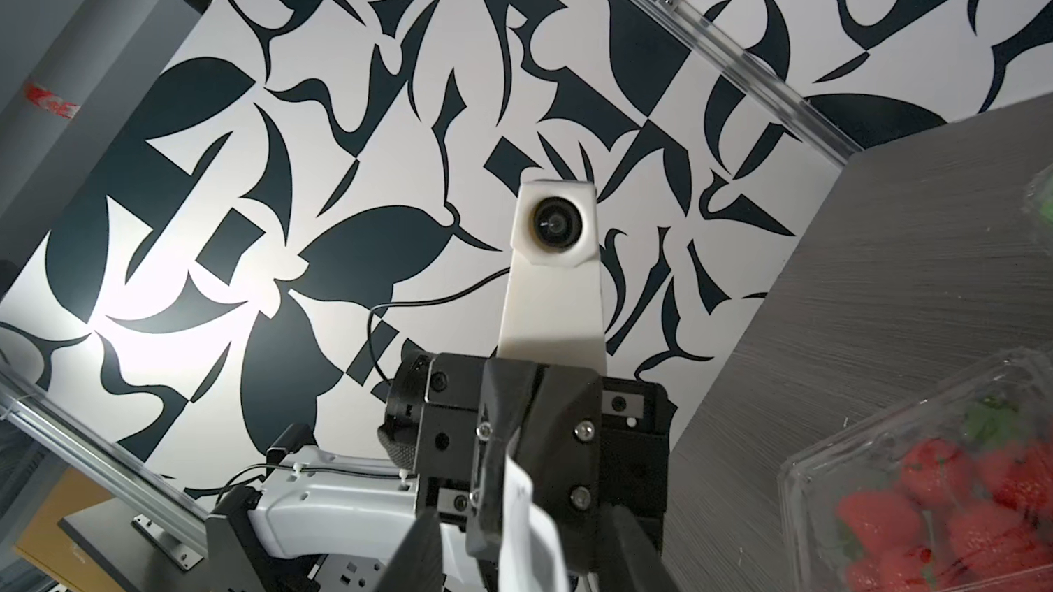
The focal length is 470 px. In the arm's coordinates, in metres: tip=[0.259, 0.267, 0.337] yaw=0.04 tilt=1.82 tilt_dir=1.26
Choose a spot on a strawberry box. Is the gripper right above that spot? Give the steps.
Strawberry box: pixel (1003, 522)
Going straight down, the gripper lands at: (539, 533)
Error right in the picture ≈ 0.084 m
Error up in the picture ≈ 0.156 m
Picture right, in the arm's axes = (cos(yaw), sin(yaw)) = (cos(0.04), sin(0.04)) = (0.999, 0.040)
Picture up, in the arm's axes = (-sin(yaw), cos(yaw)) = (-0.040, 0.999)
Move = error right * picture right + error up * picture up = 0.084 * (0.999, 0.040) + 0.156 * (-0.040, 0.999) = (0.078, 0.159) m
Target = tip + move = (0.259, 0.267) + (0.078, 0.159) = (0.337, 0.426) m
Length of the move = sqrt(0.078^2 + 0.159^2) = 0.177 m
Lined up (within 0.02 m)? 0.177 >= 0.02, so no
